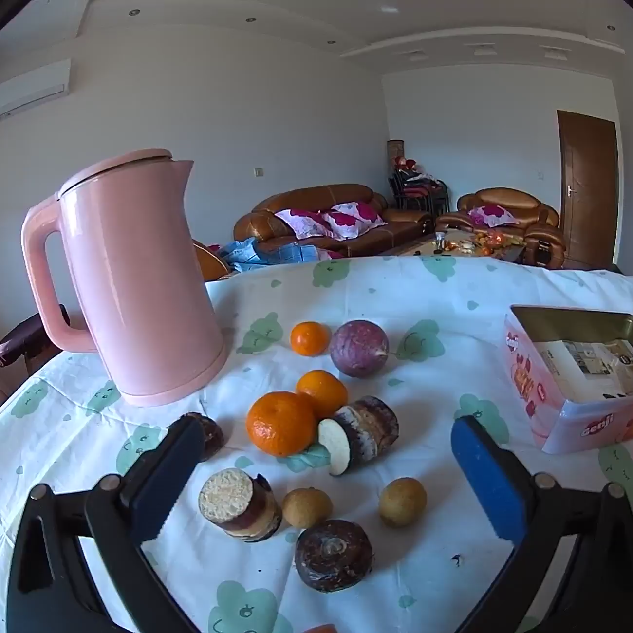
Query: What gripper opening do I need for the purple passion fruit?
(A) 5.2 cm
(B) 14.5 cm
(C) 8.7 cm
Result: A
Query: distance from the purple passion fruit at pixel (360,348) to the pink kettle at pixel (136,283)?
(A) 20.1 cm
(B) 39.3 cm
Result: A
